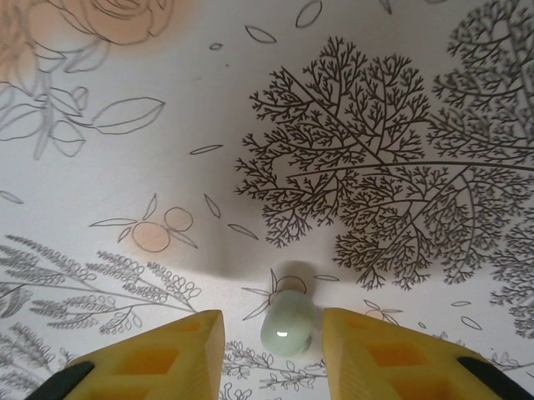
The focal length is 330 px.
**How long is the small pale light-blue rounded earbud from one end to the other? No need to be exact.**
Somewhere around 2 cm.

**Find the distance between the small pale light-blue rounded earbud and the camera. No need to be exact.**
The depth is 10 cm.

